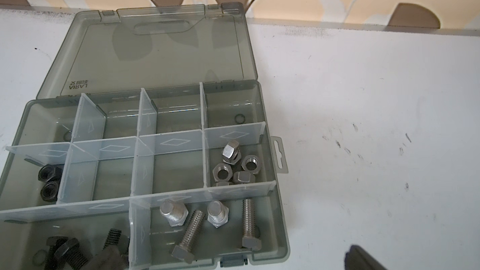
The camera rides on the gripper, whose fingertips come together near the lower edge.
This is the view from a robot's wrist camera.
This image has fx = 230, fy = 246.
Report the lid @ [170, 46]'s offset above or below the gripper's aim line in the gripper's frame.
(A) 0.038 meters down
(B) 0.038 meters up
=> B
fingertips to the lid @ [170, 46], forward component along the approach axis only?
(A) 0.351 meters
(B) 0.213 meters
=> A
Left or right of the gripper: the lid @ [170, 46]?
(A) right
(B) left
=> B
